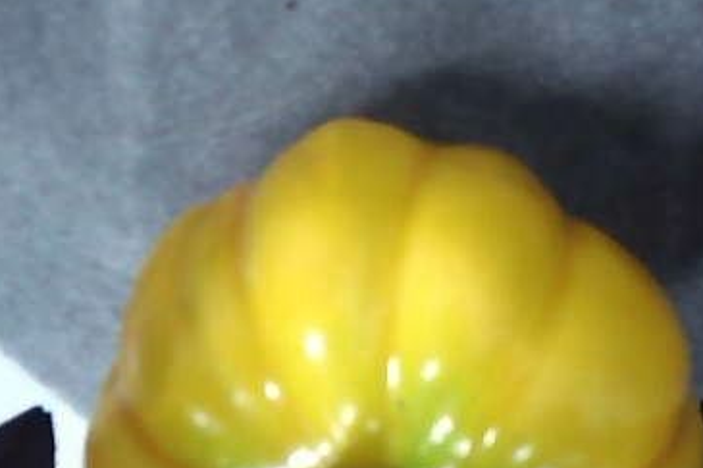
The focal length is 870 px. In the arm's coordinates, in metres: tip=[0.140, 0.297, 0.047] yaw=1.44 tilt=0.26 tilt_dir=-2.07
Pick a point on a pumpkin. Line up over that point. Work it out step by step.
Pumpkin: at (407, 403)
Where the gripper would land: (380, 433)
Error right in the image ≈ 0.009 m
Error up in the image ≈ 0.019 m
Image right, in the arm's axes = (cos(yaw), sin(yaw)) = (cos(1.44), sin(1.44)) = (0.130, 0.991)
Image up, in the arm's axes = (-sin(yaw), cos(yaw)) = (-0.991, 0.130)
Move = error right × image right + error up × image up = 0.009 × (0.130, 0.991) + 0.019 × (-0.991, 0.130) = (-0.018, 0.011) m
Target = tip + move = (0.140, 0.297) + (-0.018, 0.011) = (0.122, 0.308) m
Distance to move = √((-0.018)² + 0.011²) = 0.021 m
Already lined up (within 0.02 m)? 0.021 ≥ 0.02, so no
